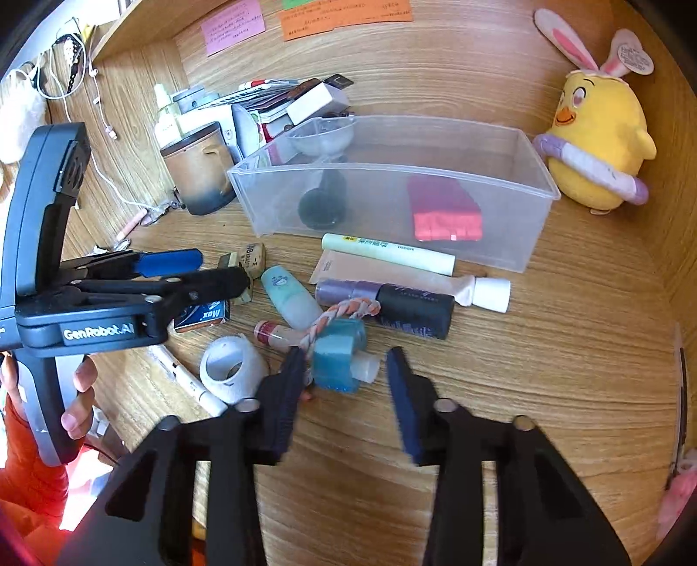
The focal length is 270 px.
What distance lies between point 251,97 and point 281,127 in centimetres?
7.8

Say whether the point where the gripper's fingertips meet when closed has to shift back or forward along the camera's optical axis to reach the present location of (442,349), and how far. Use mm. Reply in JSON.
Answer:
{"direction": "forward", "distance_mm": 22}

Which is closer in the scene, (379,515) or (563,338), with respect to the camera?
(379,515)

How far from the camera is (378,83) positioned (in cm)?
32.0

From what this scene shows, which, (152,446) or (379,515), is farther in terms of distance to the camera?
(379,515)

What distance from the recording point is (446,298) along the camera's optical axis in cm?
14.3

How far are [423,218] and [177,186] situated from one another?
32.4cm

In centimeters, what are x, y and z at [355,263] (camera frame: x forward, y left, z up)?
(20.2, -0.9, 2.0)

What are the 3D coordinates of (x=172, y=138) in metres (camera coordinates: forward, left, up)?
(0.302, 0.262, 0.232)

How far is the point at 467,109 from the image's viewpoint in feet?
0.985

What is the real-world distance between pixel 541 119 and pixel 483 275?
309mm

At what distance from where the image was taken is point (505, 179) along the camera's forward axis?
25.5 centimetres

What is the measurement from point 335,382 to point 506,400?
0.097m

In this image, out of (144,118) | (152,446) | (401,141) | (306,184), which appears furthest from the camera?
(144,118)

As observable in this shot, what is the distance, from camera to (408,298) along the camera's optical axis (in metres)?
0.151

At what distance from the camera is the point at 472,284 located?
156 millimetres

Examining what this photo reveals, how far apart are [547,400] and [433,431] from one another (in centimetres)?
10.4

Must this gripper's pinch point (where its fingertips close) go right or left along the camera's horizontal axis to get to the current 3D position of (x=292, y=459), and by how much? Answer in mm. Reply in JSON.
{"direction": "left", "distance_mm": 28}

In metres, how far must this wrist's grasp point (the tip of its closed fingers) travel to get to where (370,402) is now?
0.030

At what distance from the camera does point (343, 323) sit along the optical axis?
134mm

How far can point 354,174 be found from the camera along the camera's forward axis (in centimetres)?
17.3

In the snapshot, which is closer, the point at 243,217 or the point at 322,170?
the point at 322,170

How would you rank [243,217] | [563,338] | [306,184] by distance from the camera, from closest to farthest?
[563,338] → [306,184] → [243,217]

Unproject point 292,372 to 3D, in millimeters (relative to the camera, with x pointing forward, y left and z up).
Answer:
(96, 19, -31)

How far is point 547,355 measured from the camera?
130mm

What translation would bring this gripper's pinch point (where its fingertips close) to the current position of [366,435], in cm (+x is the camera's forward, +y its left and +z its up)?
(-0.3, -1.1, -4.0)

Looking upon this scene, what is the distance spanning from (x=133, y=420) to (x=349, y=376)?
0.178m
